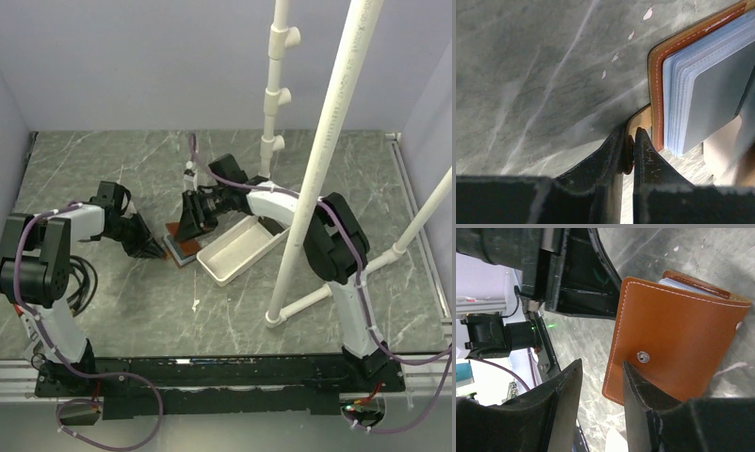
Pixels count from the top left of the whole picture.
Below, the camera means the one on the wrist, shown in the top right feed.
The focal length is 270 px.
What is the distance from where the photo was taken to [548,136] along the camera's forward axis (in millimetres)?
123

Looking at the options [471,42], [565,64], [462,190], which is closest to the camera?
[462,190]

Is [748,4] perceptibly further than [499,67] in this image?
Yes

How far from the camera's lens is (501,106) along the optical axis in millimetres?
97

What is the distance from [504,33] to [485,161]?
2.32 inches

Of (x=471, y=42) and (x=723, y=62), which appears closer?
(x=471, y=42)

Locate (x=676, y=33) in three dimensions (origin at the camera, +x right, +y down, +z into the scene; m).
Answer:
(0.032, -0.035, 0.115)

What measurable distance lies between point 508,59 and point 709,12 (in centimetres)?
8.8

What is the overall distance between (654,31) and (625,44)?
1.4 cm

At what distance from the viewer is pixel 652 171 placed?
0.279 feet

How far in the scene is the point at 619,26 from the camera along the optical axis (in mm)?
97

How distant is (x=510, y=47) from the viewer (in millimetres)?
82

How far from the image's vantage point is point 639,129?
136 millimetres

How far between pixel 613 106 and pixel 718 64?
5.4 centimetres

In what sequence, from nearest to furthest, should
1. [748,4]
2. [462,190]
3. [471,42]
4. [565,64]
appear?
[462,190]
[471,42]
[565,64]
[748,4]

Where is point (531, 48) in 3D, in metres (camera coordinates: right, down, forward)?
(-0.023, -0.020, 0.086)

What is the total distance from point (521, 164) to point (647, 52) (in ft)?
0.249

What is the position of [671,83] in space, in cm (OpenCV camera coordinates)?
(3.1, -1.4, 12.3)

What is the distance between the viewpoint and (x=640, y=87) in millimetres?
132

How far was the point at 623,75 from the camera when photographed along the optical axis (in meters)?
0.119

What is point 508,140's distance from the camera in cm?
11.2

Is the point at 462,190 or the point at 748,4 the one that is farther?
the point at 748,4

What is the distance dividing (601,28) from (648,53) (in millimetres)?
31
